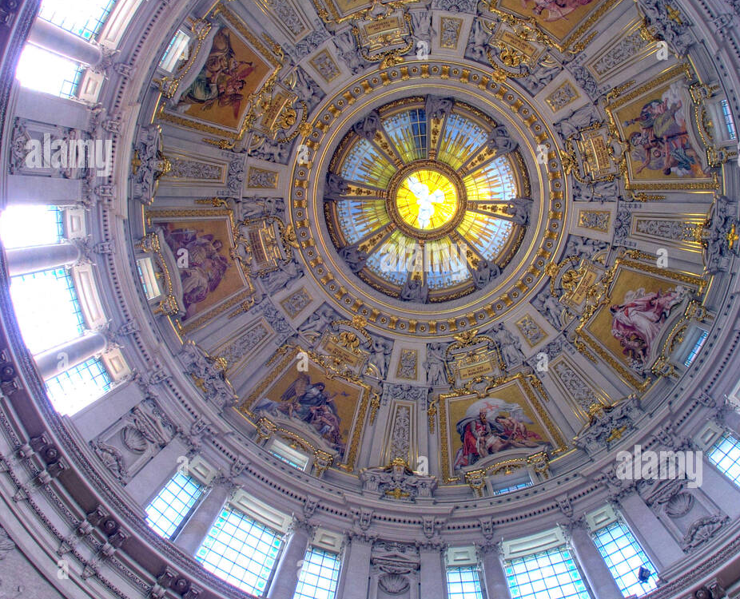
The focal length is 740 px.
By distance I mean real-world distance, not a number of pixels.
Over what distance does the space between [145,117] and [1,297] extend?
976 cm

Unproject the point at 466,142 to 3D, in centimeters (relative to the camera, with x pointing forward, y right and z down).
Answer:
(3697, 485, -787)

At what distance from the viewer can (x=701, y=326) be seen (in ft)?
101

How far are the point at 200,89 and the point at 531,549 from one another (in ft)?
75.0

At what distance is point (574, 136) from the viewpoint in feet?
113

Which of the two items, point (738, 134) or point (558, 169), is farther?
point (558, 169)

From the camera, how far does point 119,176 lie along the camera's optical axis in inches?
1116

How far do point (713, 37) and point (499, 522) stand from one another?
819 inches

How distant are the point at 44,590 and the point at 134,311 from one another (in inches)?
435

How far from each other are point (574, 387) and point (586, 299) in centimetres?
425

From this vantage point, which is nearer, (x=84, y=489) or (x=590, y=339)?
(x=84, y=489)

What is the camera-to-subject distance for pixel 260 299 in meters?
35.1

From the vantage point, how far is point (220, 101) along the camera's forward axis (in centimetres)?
3207

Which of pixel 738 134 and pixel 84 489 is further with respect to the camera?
pixel 738 134

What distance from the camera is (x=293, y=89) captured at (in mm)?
33771

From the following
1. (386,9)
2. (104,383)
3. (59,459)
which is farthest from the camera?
(386,9)

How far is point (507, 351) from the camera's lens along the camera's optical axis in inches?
1400

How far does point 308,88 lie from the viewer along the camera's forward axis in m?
34.3

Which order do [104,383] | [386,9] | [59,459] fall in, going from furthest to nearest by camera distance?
[386,9] → [104,383] → [59,459]

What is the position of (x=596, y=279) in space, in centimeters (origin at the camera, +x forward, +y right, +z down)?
(3468, 1079, -97)

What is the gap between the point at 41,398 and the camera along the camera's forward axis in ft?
75.6

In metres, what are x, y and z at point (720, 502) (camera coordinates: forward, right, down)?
(25.88, 12.59, 7.32)

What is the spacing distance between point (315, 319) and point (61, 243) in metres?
13.2
